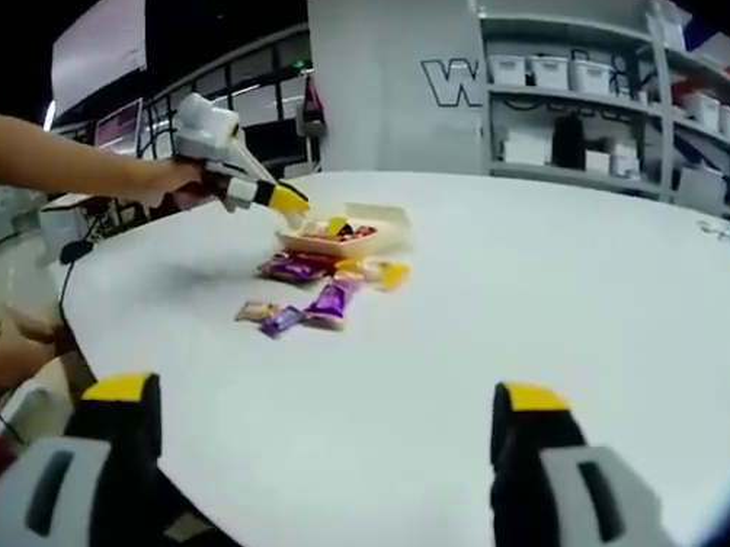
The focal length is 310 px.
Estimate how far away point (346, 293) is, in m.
0.30
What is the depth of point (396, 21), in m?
2.20
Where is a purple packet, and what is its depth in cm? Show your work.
Position in the image: (287, 319)
Edge pixels: (265, 333), (299, 310)
Apparent span = sqrt((299 - 265)^2 + (333 - 310)^2) = 41 px
Actual span ≈ 3.7 cm
Depth = focal length * actual span / apparent span = 310 * 3.7 / 41 = 28.0 cm
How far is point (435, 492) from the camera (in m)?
0.11
